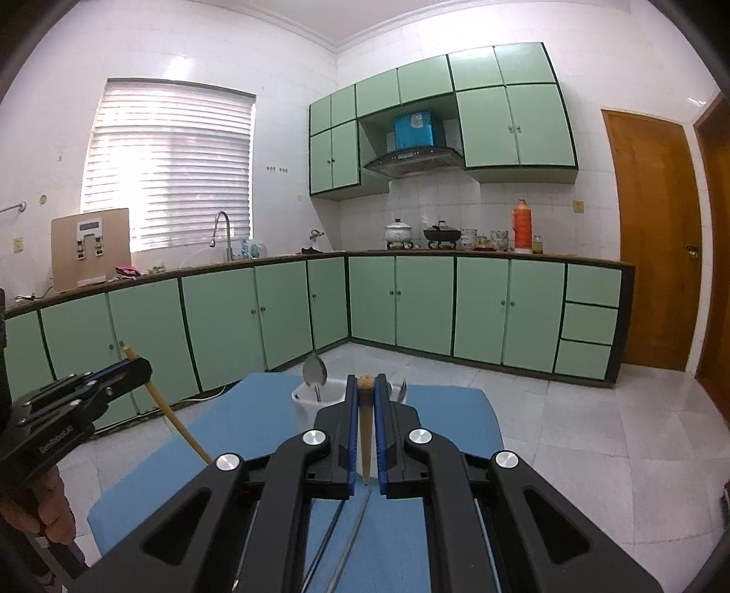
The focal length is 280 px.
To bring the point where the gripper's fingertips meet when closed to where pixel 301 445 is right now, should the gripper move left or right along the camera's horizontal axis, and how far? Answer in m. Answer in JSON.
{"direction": "left", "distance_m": 0.019}

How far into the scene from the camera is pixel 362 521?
0.905ft

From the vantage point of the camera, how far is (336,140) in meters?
2.247

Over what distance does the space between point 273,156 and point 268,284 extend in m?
1.337

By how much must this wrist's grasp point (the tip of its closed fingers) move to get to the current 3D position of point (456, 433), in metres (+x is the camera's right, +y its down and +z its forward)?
(0.160, 0.181, 0.316)

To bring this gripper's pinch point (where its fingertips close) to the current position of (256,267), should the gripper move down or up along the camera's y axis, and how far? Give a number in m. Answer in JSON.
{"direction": "up", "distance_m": 0.303}

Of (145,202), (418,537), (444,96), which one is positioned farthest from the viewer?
(444,96)

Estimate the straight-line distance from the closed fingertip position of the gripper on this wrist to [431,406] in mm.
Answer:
461

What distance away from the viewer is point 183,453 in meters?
0.371

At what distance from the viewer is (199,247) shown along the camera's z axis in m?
1.801

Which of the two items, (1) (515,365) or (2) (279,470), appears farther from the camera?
(1) (515,365)

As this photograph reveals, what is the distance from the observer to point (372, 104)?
1.928m

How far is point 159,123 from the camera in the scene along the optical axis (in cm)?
129.9

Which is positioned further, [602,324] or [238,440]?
[602,324]

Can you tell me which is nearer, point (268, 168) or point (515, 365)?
point (515, 365)

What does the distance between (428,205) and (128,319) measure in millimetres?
2407

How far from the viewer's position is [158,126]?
130.0 centimetres

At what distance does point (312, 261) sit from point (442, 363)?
1215mm

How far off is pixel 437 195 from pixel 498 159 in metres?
0.820

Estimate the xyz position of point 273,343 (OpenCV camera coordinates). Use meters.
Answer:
(-0.615, 0.222, 1.804)

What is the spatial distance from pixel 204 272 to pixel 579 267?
2.144 m

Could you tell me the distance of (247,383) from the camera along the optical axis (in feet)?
2.119

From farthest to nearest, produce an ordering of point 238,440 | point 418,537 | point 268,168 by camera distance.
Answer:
point 268,168
point 238,440
point 418,537

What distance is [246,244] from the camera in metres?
2.106

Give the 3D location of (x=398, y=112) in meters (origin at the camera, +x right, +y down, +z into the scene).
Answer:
(0.281, -1.672, 1.929)

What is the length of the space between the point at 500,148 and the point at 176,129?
2.341 m

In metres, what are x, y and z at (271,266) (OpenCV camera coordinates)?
(-0.607, -0.286, 1.737)
